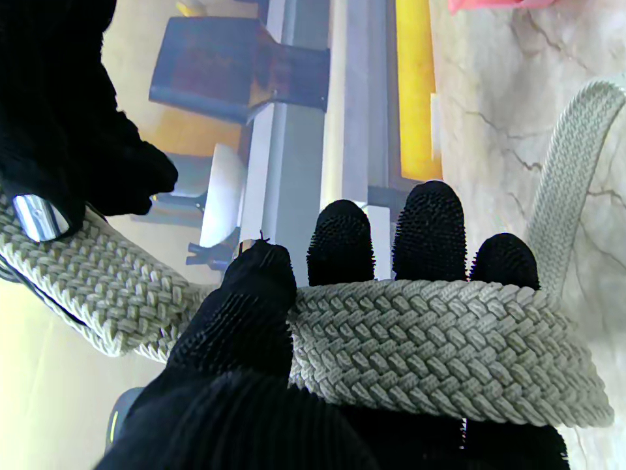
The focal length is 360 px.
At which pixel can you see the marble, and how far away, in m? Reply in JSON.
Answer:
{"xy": [615, 166], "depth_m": 0.205}

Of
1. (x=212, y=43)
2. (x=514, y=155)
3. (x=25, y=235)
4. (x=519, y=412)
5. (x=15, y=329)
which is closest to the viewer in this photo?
(x=519, y=412)

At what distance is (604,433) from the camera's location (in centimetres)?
20.1

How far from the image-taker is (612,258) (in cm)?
20.2

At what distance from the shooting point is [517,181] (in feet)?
1.04

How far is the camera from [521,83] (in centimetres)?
31.5

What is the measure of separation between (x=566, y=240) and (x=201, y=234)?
0.38m

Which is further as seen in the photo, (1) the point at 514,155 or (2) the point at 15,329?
(2) the point at 15,329

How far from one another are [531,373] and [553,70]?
0.28 metres

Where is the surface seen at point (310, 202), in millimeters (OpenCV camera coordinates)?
(-2, -43, 485)

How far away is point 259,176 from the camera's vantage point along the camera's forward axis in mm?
488

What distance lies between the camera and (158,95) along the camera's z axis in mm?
514

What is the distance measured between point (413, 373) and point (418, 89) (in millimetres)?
567

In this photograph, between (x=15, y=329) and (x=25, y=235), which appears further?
(x=15, y=329)

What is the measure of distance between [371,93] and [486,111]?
0.21 metres

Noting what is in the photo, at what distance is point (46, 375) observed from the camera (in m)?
0.38

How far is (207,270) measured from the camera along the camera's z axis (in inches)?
17.16

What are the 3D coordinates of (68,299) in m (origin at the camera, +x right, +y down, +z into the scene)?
(-0.085, 0.023, 0.126)
